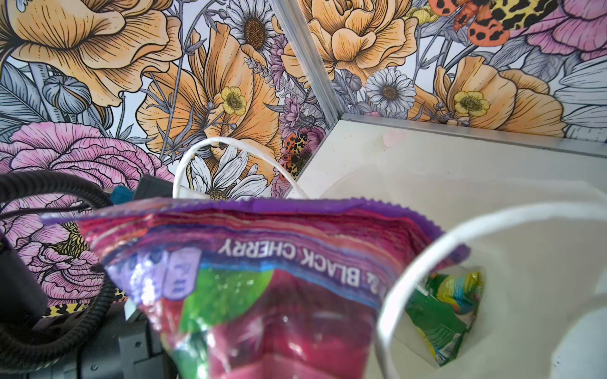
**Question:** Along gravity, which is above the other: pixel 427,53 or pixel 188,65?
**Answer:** Pixel 188,65.

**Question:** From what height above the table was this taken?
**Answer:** 40.5 centimeters.

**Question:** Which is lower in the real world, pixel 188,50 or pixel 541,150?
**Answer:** Pixel 541,150.

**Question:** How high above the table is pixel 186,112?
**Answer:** 29.7 centimeters.

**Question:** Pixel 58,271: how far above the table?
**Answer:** 27.8 centimeters.

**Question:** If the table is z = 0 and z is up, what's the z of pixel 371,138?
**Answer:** 0.0 centimeters.

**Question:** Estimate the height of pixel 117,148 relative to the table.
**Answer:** 33.7 centimeters.

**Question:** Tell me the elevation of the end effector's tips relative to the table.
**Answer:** 31.3 centimeters.

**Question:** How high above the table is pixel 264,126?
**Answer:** 14.8 centimeters.

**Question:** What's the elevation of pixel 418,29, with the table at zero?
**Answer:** 19.0 centimeters.

